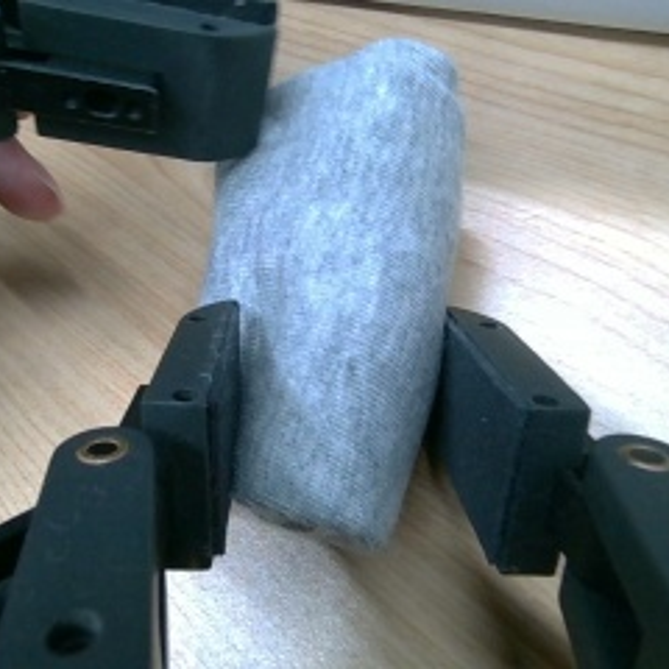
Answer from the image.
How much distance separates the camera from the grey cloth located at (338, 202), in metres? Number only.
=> 0.089
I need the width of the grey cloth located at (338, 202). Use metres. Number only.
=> 0.038
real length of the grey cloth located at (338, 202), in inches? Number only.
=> 2.8
